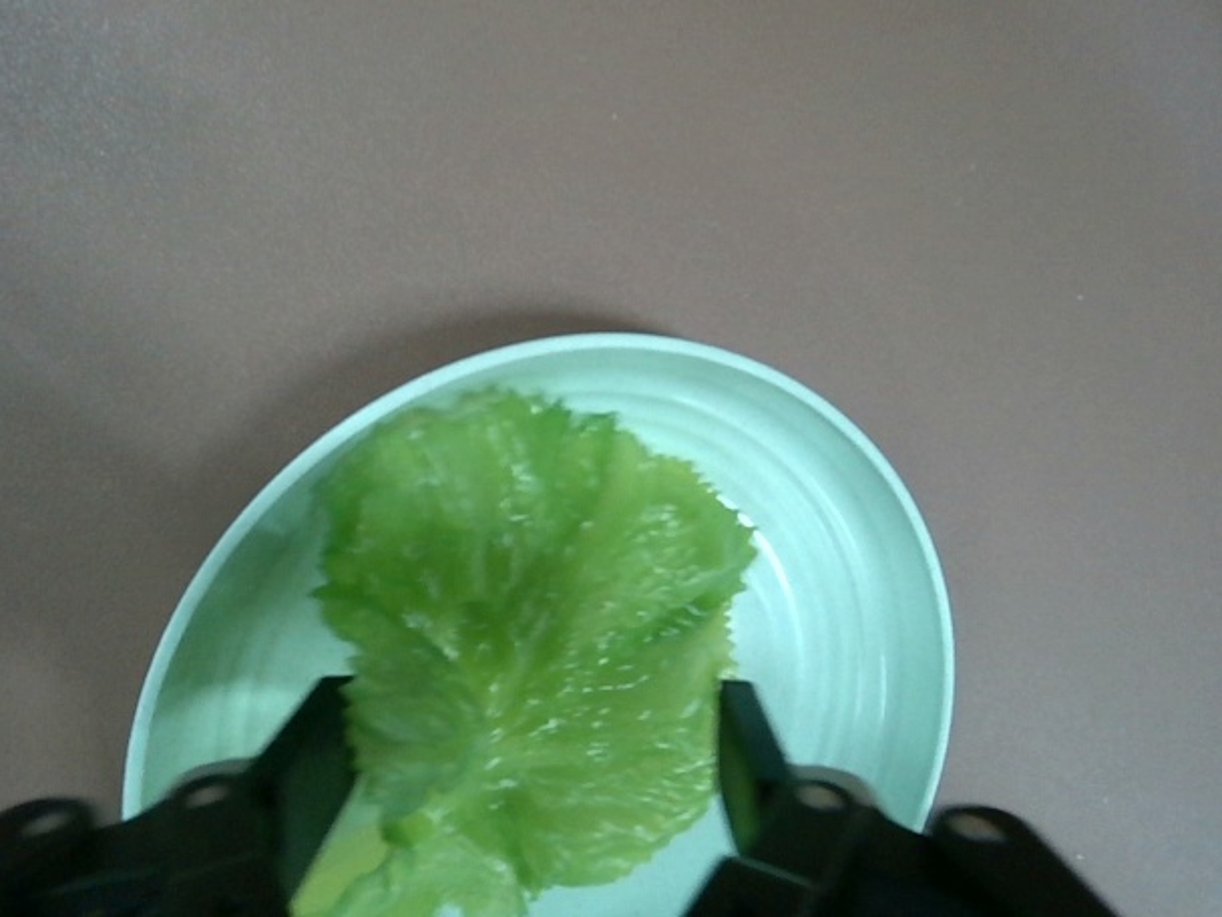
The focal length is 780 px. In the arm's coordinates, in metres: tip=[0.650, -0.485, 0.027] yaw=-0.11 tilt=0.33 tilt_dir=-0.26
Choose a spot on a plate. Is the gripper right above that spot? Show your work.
Plate: at (841, 614)
Going straight down, the gripper lands at: (536, 737)
Gap right in the picture ~ 0.092 m
Gap up in the picture ~ 0.007 m
Picture right, in the arm's axes = (cos(yaw), sin(yaw)) = (cos(-0.11), sin(-0.11)) = (0.994, -0.110)
Picture up, in the arm's axes = (-sin(yaw), cos(yaw)) = (0.110, 0.994)
Move = gap right * picture right + gap up * picture up = 0.092 * (0.994, -0.110) + 0.007 * (0.110, 0.994) = (0.092, -0.003) m
New position = tip + move = (0.650, -0.485) + (0.092, -0.003) = (0.742, -0.488) m
Length of the move = sqrt(0.092**2 + (-0.003)**2) = 0.092 m
Lined up (within 0.02 m)? 0.092 >= 0.02, so no
